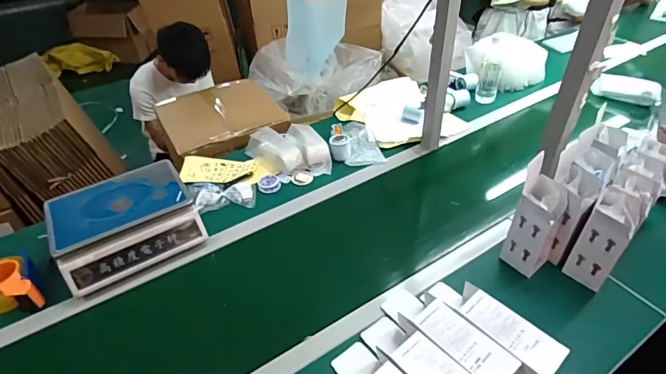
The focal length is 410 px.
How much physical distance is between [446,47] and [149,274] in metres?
0.863

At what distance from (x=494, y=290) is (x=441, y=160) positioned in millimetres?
547

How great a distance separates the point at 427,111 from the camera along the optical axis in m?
1.137

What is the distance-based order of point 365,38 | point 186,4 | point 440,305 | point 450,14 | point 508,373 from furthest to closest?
point 365,38 > point 186,4 > point 450,14 > point 440,305 > point 508,373

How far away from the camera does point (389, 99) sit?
138.3 centimetres

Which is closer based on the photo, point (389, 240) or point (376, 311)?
point (376, 311)

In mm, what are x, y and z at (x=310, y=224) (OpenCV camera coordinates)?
(-80, 129, 1432)

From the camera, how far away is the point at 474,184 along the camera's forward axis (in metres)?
1.637

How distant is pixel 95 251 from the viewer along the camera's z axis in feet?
2.737

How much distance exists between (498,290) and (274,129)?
75.7 centimetres

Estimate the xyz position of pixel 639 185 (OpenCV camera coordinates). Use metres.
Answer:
(0.589, -0.003, 0.794)

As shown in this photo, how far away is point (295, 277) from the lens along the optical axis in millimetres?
1455

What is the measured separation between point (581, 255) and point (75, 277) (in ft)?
3.259

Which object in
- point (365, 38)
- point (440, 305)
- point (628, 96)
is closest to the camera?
point (440, 305)

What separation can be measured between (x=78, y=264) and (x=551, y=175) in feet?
3.132

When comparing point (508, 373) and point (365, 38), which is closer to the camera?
point (508, 373)

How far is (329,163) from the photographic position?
112.9cm

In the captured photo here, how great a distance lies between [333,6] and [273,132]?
25.06 inches

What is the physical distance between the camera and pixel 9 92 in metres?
1.577

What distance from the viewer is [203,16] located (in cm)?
212.4

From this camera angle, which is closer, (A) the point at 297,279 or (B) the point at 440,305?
(B) the point at 440,305

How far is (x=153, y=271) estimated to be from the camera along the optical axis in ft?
2.950

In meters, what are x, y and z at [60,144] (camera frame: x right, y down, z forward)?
(-0.937, -0.146, 1.415)
